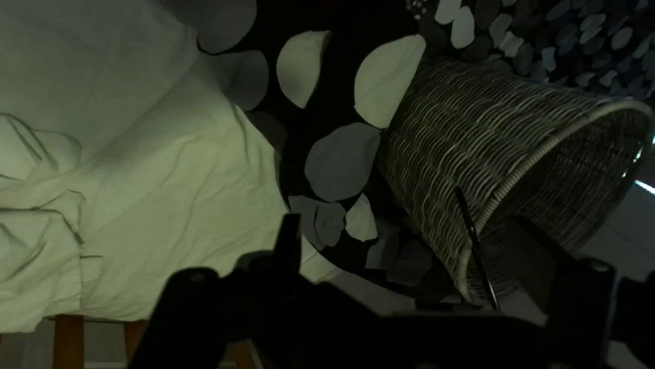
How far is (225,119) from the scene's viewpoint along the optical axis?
461mm

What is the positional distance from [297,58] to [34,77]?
0.820ft

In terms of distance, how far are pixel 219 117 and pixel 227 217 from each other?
0.161m

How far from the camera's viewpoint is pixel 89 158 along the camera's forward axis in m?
0.414

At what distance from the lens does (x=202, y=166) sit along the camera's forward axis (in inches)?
19.11

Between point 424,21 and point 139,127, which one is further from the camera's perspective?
point 424,21

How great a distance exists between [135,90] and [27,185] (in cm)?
14.8

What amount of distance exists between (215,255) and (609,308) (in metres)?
0.559

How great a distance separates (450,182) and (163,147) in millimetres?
332

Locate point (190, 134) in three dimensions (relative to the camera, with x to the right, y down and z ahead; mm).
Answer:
(-169, -62, 455)

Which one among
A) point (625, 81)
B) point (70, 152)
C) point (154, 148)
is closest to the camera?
point (70, 152)

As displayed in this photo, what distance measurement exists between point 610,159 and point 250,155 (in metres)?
0.462

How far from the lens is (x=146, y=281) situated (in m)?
0.548

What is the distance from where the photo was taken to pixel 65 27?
338 mm

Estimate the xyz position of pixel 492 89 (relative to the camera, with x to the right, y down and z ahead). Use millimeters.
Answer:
(178, -105, 412)

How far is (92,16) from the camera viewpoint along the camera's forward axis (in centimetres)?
34.2

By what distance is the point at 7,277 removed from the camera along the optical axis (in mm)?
407

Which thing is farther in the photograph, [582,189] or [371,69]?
[582,189]

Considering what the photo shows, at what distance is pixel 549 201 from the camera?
539 mm

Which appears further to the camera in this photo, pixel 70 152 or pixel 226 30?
pixel 70 152

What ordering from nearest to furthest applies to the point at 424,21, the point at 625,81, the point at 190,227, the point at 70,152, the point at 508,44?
1. the point at 70,152
2. the point at 424,21
3. the point at 190,227
4. the point at 508,44
5. the point at 625,81

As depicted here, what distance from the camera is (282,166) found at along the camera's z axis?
1.638 ft

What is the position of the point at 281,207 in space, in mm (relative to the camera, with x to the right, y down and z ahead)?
(-75, 34, 588)
